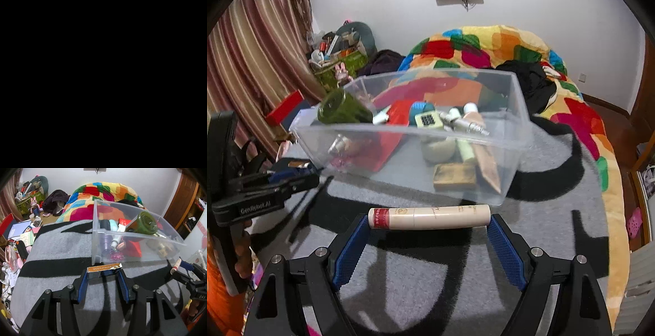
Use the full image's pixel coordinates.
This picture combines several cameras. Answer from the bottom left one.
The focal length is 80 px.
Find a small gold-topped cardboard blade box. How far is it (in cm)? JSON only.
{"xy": [103, 270], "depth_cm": 10.4}
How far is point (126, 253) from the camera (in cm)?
13.0
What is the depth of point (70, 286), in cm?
7.3
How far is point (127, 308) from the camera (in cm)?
9.8
